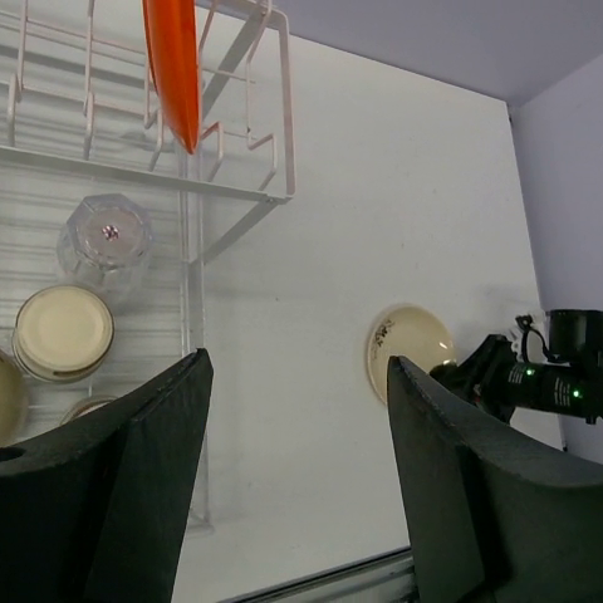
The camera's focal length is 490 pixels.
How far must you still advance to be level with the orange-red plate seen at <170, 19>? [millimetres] Still 166 millimetres.
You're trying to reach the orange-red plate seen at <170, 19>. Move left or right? Left, judging by the image.
